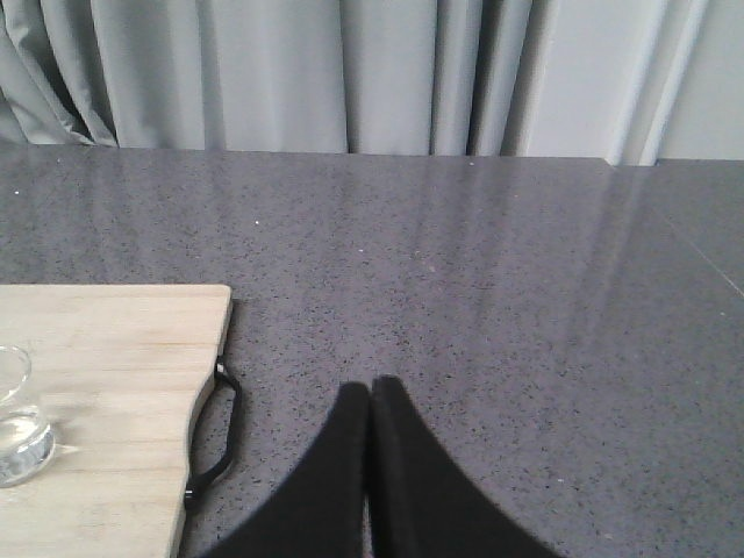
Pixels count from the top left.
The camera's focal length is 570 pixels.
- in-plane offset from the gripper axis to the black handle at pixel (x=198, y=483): 9.6 centimetres to the left, then 15.1 centimetres down
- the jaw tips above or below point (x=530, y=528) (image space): above
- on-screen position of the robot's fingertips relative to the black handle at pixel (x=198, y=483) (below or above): above
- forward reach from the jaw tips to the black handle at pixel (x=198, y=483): 15.6 centimetres
